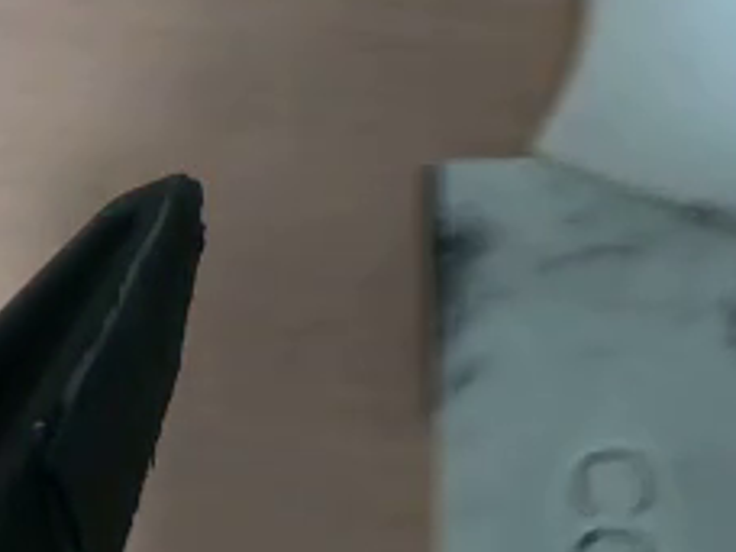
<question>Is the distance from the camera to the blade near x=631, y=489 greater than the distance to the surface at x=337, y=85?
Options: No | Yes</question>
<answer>No</answer>
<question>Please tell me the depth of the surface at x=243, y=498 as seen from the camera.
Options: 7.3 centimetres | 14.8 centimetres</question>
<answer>14.8 centimetres</answer>
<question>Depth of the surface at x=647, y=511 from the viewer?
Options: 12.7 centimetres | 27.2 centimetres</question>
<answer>12.7 centimetres</answer>
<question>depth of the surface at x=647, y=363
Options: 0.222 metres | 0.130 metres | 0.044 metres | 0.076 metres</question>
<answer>0.130 metres</answer>
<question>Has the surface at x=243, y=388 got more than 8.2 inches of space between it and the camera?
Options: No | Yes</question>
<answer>No</answer>
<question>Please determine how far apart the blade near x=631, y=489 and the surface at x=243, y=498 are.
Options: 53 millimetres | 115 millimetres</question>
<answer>53 millimetres</answer>
